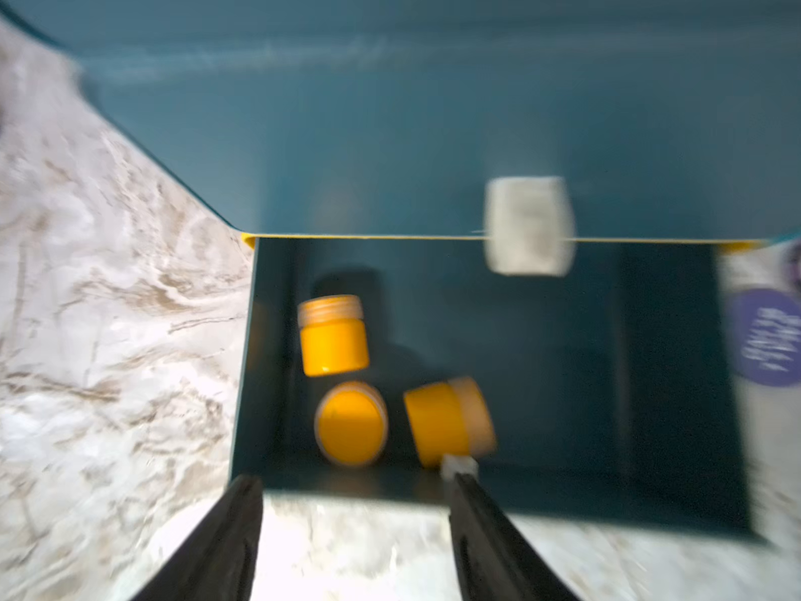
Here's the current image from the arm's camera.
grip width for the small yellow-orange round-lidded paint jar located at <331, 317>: 1.3 inches.
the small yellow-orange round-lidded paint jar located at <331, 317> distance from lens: 6.5 inches.
